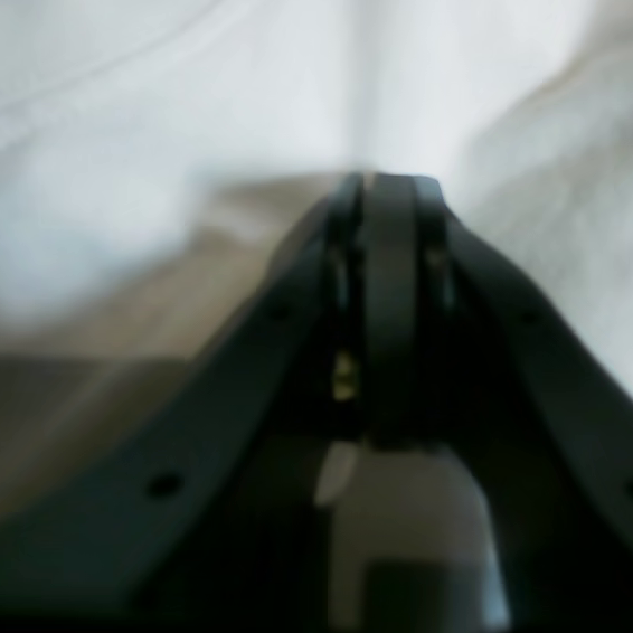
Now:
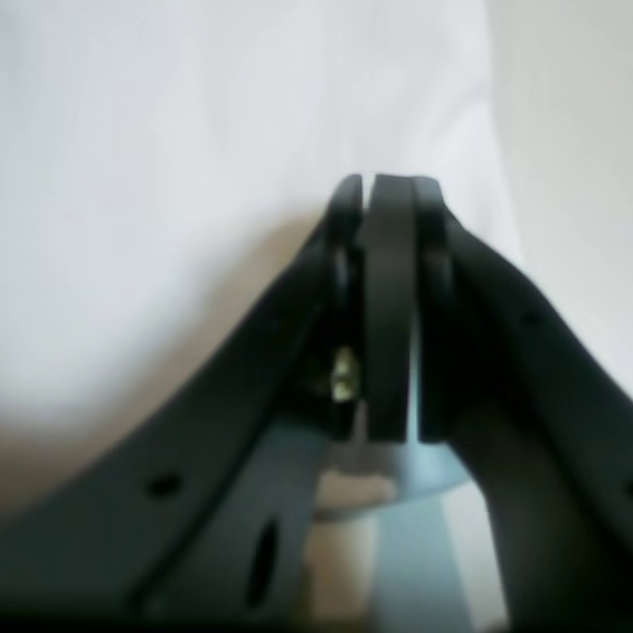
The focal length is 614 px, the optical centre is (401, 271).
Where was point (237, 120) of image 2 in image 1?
out of view
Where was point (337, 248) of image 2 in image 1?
on the gripper
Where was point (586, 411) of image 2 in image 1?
on the gripper
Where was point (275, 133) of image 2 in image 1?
out of view
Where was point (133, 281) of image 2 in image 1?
out of view
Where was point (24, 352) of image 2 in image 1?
out of view
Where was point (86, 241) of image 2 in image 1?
out of view
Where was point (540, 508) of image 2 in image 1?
on the gripper
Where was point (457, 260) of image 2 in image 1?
on the gripper
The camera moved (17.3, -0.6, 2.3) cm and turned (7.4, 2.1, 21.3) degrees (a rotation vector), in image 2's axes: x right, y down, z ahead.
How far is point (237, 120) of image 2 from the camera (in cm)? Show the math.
In image 1: out of view, so can't triangulate
Estimated depth ≈ 14.9 cm
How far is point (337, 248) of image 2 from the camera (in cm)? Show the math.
In image 1: it moves with the camera, so can't triangulate
Estimated depth ≈ 9.5 cm
